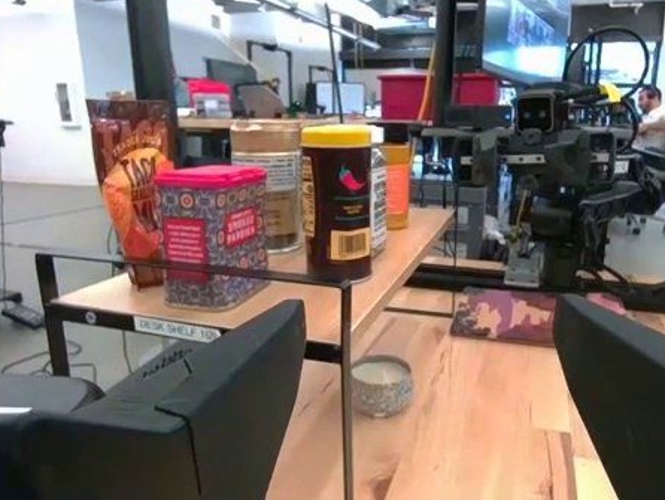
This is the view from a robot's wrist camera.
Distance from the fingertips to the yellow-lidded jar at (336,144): 22.5 cm.
